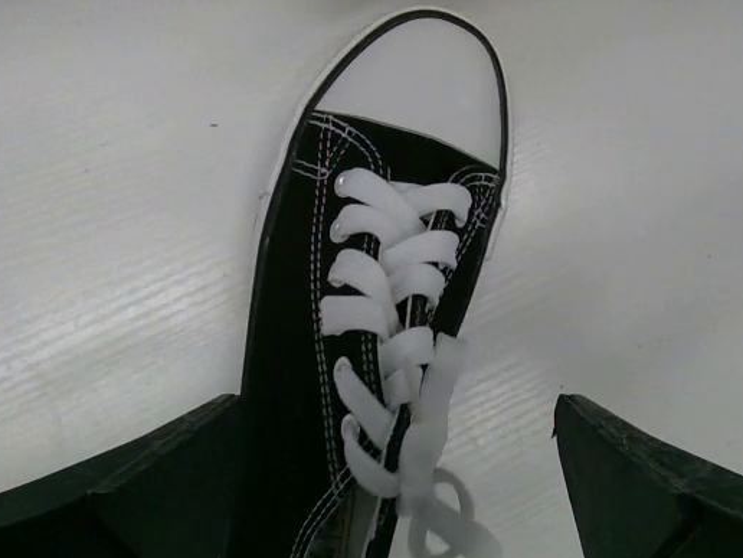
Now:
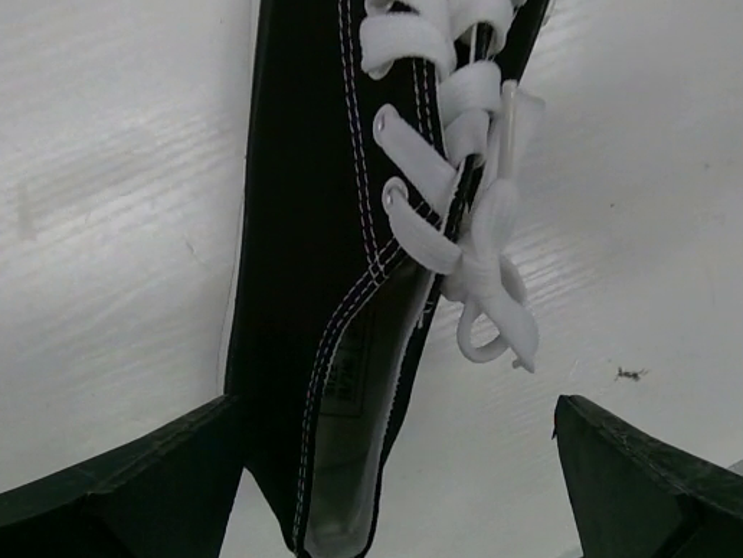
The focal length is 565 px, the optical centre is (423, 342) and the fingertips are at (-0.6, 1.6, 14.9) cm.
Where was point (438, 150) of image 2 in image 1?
[379, 398]
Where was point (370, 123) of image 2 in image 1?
[332, 369]
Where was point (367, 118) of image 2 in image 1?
[330, 364]
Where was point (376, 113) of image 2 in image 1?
[336, 361]
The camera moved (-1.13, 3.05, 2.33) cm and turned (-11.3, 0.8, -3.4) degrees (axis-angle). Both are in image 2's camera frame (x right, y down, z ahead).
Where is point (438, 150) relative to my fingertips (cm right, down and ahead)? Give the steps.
In image 1: (379, 398)
Lens distortion: small
Corrected for the turn = (379, 398) rotated by (11.3, -0.8, 3.4) degrees = (371, 283)
Disparity in y = 283 - 150 = 133 px
Pixels from centre = 283 - 342 = -59 px
Depth = (focal length · move down - pixels from centre · move ahead) / disparity = (565 · 3.05 - (-59) · 2.33) / 133 = (1723.25 - (-137.47)) / 133 = 1860.72 / 133 = 14.0 cm
Right of the camera = (x - centre x) · depth / focal length = (438 - 423) · 14.0 / 565 = 0.4 cm
Down from the camera = (y - centre y) · depth / focal length = (150 - 342) · 14.0 / 565 = -4.8 cm
From the fingertips = (right, down, depth) - fingertips = (0.4, -4.8, 14.0) - (-0.6, 1.6, 14.9) = (1.0, -6.4, -0.9) cm
Would closing now pinch that exact spot? no
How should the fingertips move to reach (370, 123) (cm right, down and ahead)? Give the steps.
In image 1: (332, 369)
Lens distortion: small
Corrected for the turn = (332, 369) rotated by (11.3, -0.8, 3.4) degrees = (325, 251)
Disparity in y = 251 - 123 = 128 px
Pixels from centre = 251 - 342 = -91 px
Depth = (focal length · move down - pixels from centre · move ahead) / disparity = (565 · 3.05 - (-91) · 2.33) / 128 = (1723.25 - (-212.03)) / 128 = 1935.28 / 128 = 15.1 cm
Right of the camera = (x - centre x) · depth / focal length = (370 - 423) · 15.1 / 565 = -1.4 cm
Down from the camera = (y - centre y) · depth / focal length = (123 - 342) · 15.1 / 565 = -5.9 cm
From the fingertips = (right, down, depth) - fingertips = (-1.4, -5.9, 15.1) - (-0.6, 1.6, 14.9) = (-0.8, -7.5, 0.2) cm
Would closing now pinch that exact spot? no
